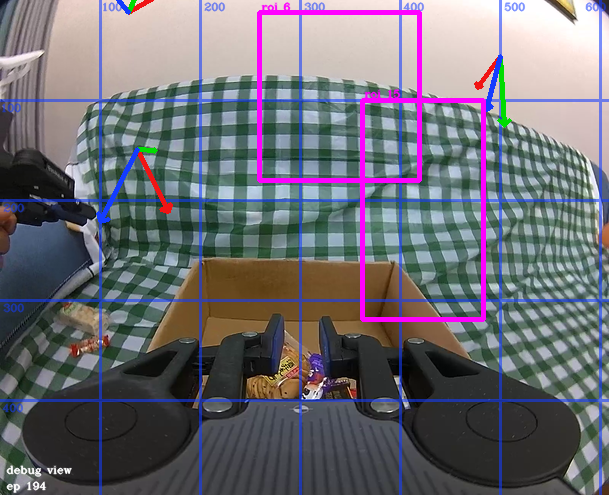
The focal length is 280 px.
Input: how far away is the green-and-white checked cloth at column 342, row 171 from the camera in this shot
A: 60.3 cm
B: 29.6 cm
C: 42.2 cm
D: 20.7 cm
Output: A: 60.3 cm
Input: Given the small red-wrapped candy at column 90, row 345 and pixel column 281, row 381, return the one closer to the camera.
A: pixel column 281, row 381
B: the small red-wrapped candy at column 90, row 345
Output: A: pixel column 281, row 381
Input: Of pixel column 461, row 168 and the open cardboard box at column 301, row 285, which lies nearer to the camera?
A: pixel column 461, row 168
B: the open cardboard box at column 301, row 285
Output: B: the open cardboard box at column 301, row 285
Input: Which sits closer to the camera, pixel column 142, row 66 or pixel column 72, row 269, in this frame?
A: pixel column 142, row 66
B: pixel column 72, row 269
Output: B: pixel column 72, row 269
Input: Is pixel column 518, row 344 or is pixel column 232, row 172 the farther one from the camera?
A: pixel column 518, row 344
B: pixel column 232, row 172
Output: B: pixel column 232, row 172
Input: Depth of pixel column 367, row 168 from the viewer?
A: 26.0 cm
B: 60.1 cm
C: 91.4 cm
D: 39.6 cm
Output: B: 60.1 cm
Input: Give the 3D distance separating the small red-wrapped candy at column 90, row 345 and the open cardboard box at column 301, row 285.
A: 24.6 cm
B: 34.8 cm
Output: B: 34.8 cm
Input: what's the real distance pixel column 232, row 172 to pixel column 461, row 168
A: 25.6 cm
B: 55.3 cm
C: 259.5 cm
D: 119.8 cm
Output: B: 55.3 cm
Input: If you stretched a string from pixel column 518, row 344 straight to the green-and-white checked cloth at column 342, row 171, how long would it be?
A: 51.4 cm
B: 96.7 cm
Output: A: 51.4 cm
